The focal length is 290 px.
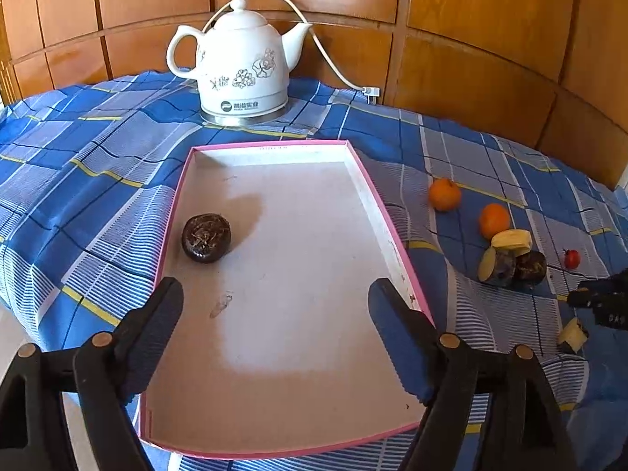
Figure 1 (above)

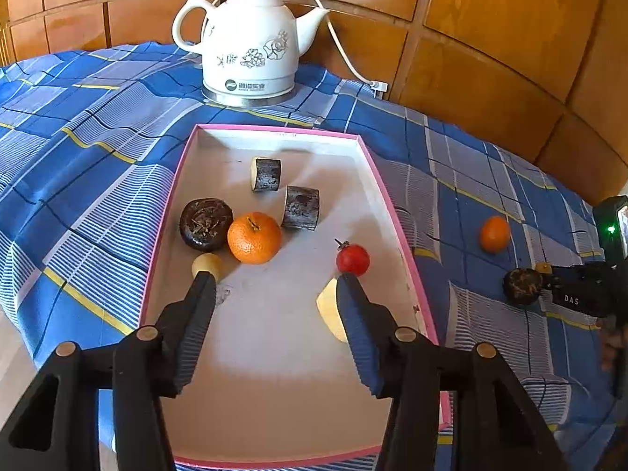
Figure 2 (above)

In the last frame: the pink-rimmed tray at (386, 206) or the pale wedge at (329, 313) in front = the pale wedge
